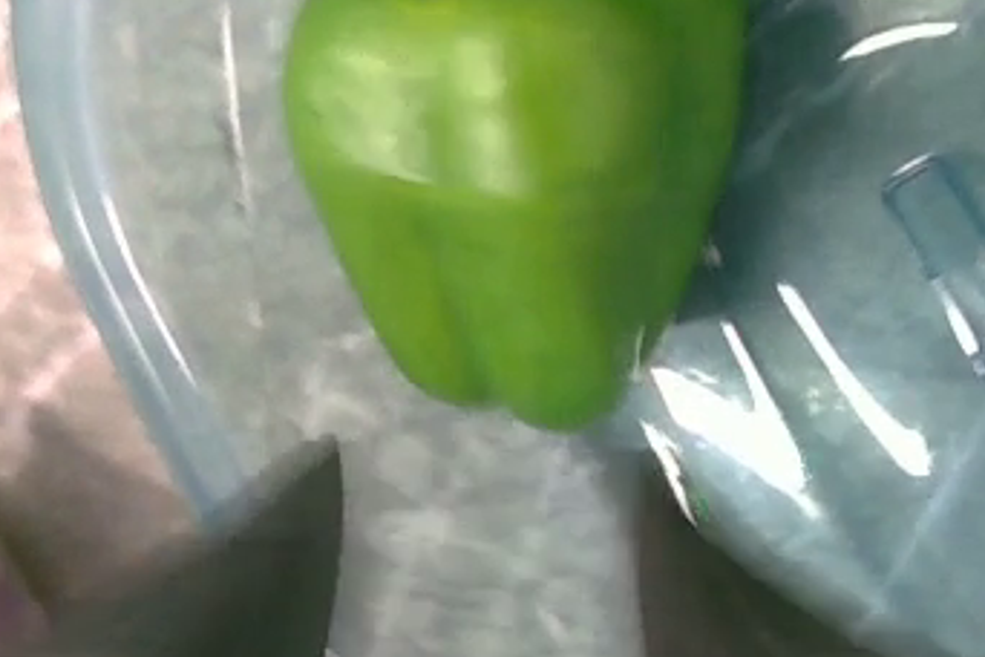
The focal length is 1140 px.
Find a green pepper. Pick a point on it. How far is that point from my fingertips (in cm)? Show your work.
Where the fingertips would meet: at (482, 472), depth: about 14.9 cm
Green pepper: at (516, 70), depth: about 14.9 cm
Forward = object depth - fingertip depth = 14.9 - 14.9 = 0.0 cm
Right of the fingertips: about 0.4 cm
Down from the fingertips: about -5.3 cm
Straight-line distance = sqrt(forward^2 + right^2 + down^2) = sqrt(0.0^2 + 0.4^2 + (-5.3)^2) = 5.3 cm
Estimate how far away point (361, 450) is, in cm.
29.3
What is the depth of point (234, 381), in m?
0.311
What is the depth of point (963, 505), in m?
0.215
